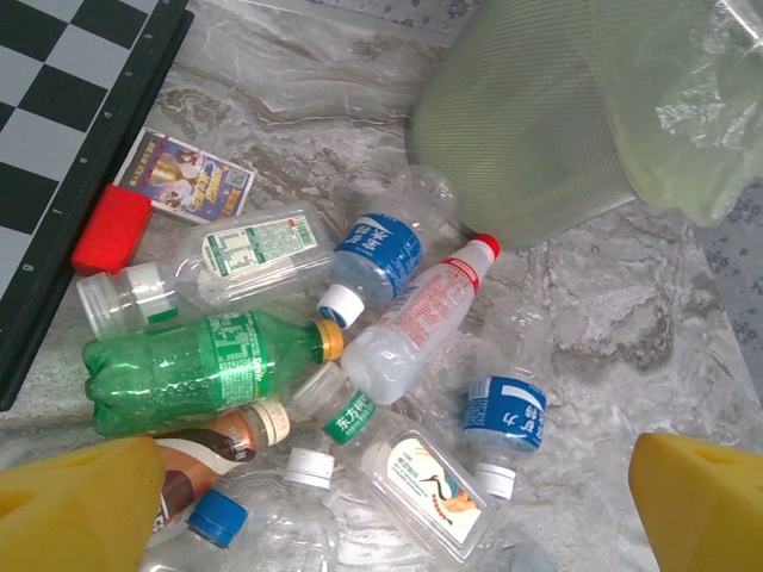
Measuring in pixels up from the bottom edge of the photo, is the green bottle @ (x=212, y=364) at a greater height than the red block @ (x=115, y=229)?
no

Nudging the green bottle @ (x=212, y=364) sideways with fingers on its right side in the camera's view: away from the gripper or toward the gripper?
away from the gripper

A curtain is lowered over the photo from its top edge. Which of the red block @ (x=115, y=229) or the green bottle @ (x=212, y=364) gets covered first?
the red block

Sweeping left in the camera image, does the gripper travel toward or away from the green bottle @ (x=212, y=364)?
toward

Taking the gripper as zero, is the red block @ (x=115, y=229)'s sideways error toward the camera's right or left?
left

